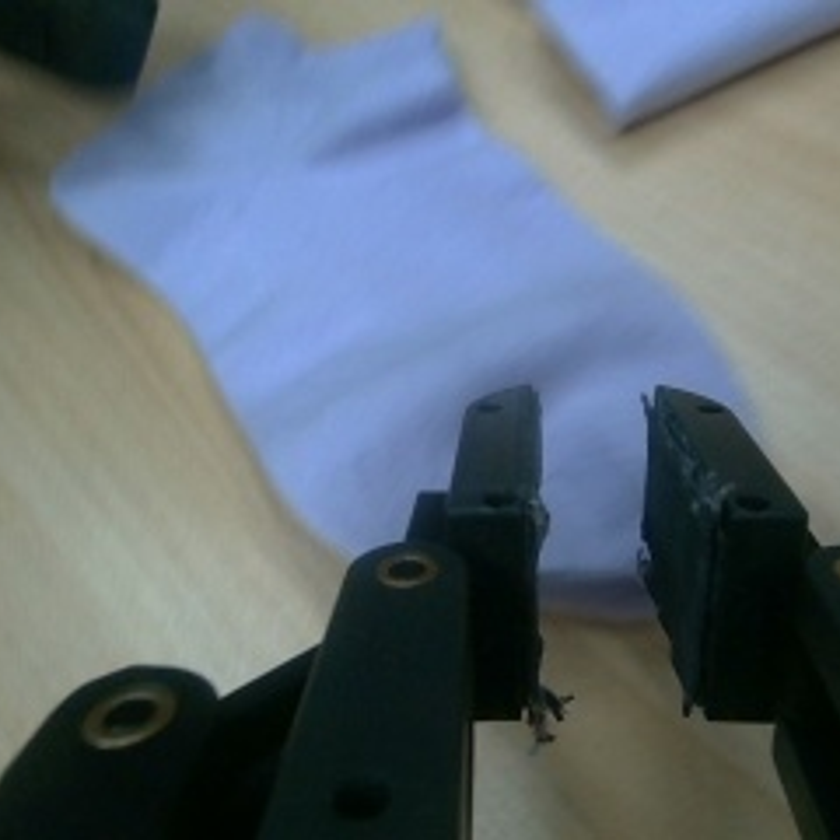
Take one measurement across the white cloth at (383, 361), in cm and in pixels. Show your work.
Physical span ≈ 8.4 cm
Endpoints: (264, 468), (563, 203)
Apparent span = √((563 − 264)² + (468 − 203)²) = 400 px
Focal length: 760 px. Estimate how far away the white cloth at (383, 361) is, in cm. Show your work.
Distance = focal length × physical span / apparent span = 760 × 8.4 / 400 = 16.0 cm
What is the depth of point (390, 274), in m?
0.164
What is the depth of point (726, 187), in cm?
16.3
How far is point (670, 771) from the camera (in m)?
0.120
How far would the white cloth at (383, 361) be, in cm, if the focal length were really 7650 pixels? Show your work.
Distance = focal length × physical span / apparent span = 7650 × 8.4 / 400 = 160.7 cm
